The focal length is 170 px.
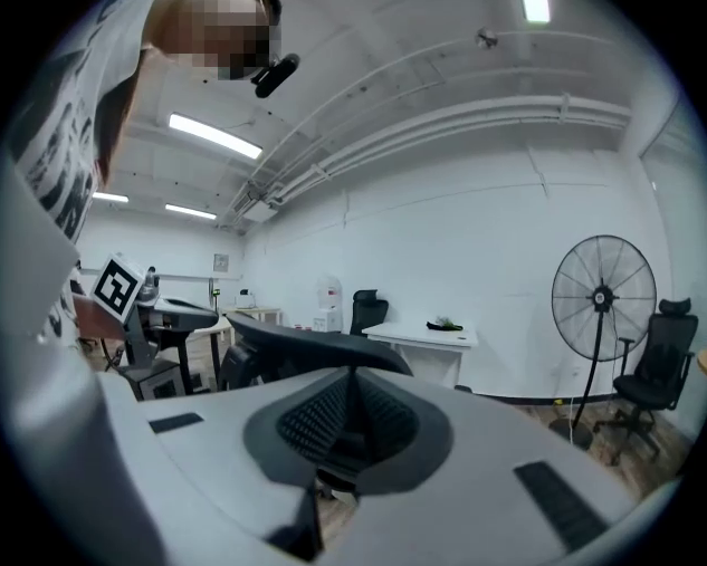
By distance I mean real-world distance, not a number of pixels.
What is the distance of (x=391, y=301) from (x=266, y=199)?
2984 millimetres

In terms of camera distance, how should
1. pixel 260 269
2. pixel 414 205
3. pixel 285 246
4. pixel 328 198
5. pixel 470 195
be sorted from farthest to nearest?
pixel 260 269
pixel 285 246
pixel 328 198
pixel 414 205
pixel 470 195

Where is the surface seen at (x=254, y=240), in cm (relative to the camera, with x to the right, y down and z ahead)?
(-288.6, -122.9, 439.4)

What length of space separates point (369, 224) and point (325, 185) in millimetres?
1333

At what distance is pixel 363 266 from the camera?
212.5 cm

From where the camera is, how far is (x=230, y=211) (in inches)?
140.24

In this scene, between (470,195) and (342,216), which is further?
(342,216)

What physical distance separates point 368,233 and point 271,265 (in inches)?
98.12

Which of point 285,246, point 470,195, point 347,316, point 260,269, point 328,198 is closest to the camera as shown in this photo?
point 470,195

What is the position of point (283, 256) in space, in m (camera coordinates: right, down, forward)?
(-1.446, -0.550, 3.283)

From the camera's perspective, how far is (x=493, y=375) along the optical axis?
3.856ft

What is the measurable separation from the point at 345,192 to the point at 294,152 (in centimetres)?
129.7

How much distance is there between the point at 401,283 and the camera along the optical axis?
1.81 meters

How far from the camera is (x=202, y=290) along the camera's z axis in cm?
383.7

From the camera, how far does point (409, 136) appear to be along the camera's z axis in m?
1.38

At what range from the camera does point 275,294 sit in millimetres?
3373

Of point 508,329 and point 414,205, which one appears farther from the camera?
point 414,205

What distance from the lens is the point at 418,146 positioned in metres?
1.75

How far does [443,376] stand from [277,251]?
3.65 m

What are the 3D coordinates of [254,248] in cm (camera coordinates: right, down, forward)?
(-282.0, -97.9, 431.8)

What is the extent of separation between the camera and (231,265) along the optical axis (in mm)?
4532

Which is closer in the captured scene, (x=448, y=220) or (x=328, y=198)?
(x=448, y=220)

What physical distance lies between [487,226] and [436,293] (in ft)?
2.73
